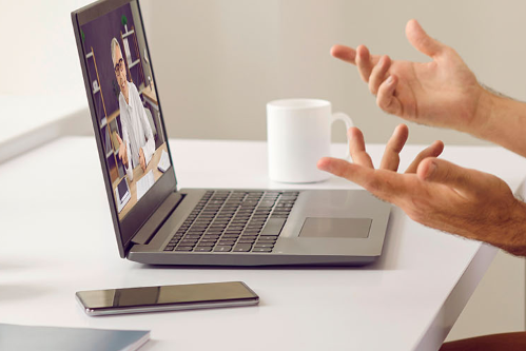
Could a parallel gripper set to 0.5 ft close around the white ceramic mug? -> Yes.
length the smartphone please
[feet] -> Estimated 0.5 ft.
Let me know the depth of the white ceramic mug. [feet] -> The depth is 5.3 ft.
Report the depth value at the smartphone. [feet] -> I'd estimate 3.8 ft.
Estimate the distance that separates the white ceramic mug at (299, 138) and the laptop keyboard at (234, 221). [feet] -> I get 0.8 ft.
